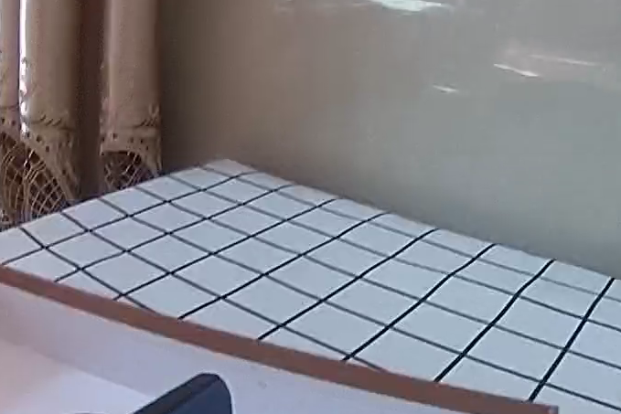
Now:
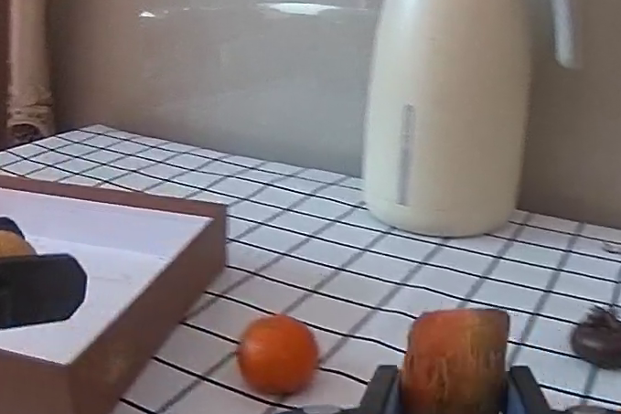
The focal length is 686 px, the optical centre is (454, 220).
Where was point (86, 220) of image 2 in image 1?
[273, 400]
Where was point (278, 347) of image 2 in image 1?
out of view
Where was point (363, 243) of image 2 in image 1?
out of view
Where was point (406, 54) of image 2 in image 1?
out of view
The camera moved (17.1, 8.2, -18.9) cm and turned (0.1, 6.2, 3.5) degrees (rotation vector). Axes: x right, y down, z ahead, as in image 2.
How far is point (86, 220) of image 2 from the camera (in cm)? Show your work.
In image 1: (273, 400)
Lens distortion: too large to triangulate
Depth ~ 45.5 cm
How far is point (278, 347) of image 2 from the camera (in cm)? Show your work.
In image 1: out of view, so can't triangulate
Depth ~ 32.5 cm
